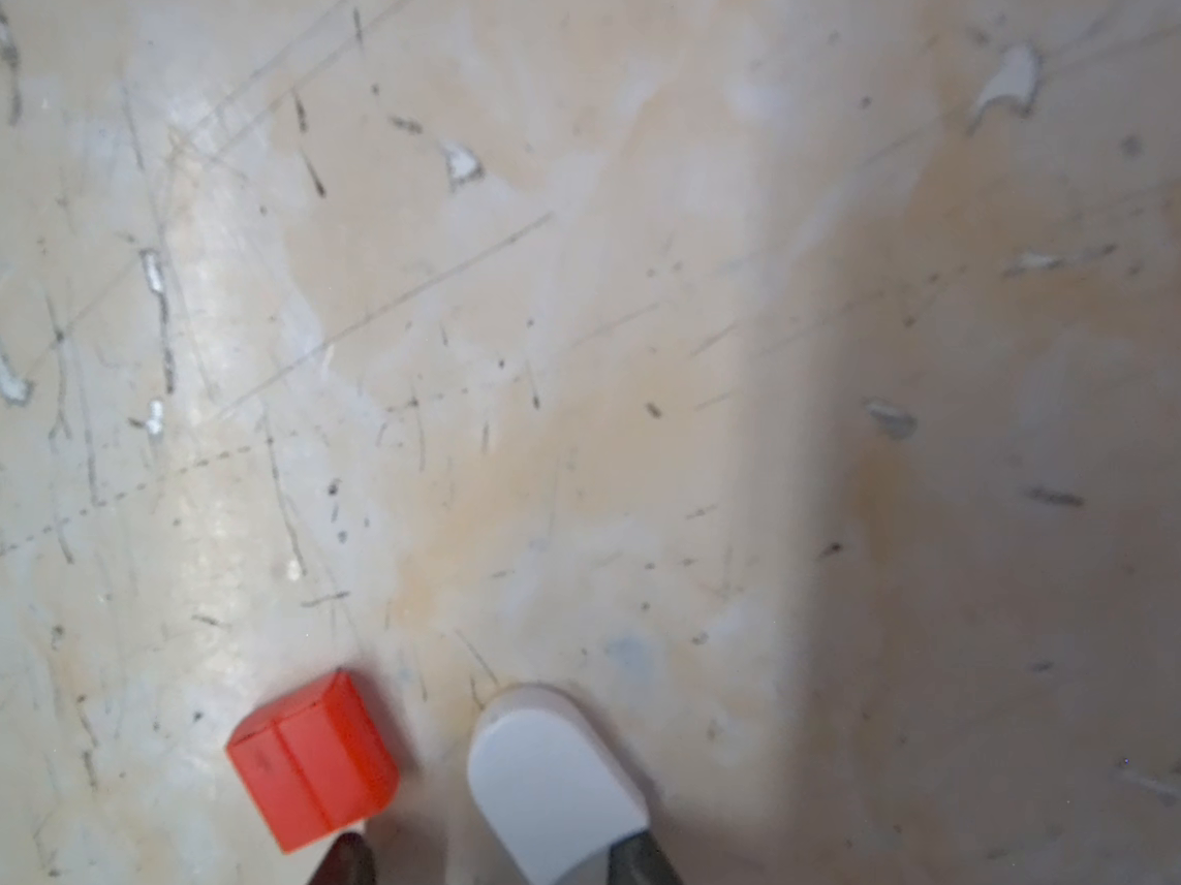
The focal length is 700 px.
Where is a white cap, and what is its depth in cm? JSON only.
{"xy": [551, 780], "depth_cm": 9.2}
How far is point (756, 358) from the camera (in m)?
0.084
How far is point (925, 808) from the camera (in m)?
0.093
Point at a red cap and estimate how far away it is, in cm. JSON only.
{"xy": [311, 761], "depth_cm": 8.9}
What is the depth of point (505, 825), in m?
0.095
